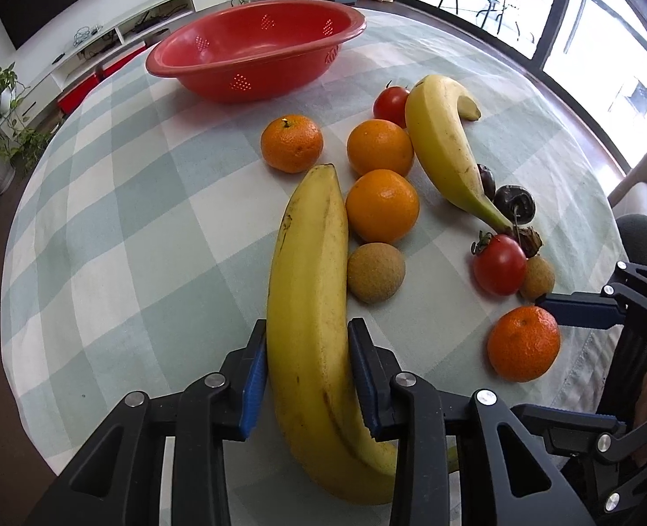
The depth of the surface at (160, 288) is 14 cm.
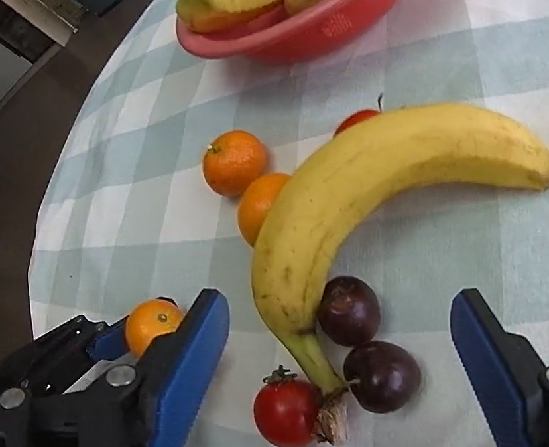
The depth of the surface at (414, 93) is 20 cm.
